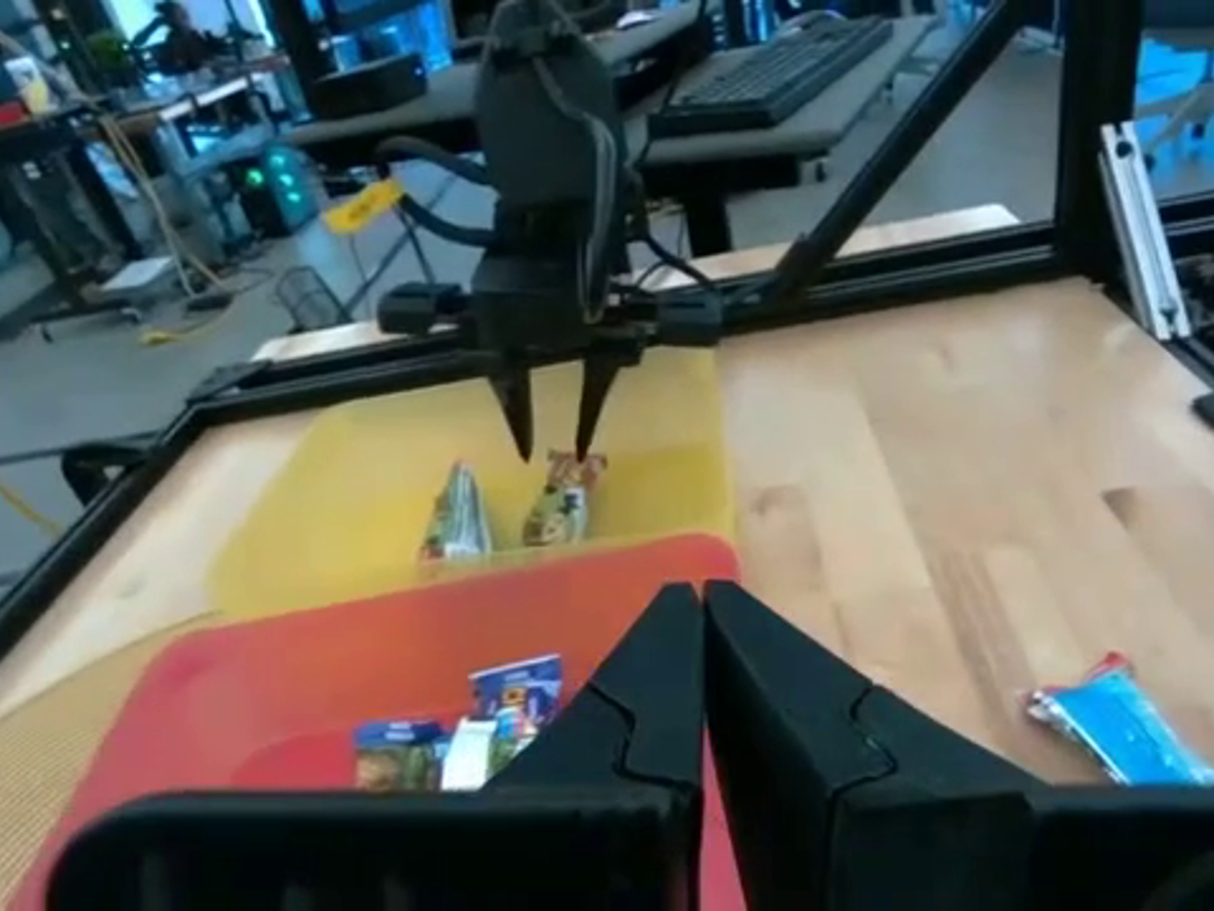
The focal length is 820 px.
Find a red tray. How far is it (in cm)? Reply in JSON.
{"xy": [259, 692], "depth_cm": 36.6}
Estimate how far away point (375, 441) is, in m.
0.52
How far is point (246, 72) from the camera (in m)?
4.57
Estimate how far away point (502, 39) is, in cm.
31.2
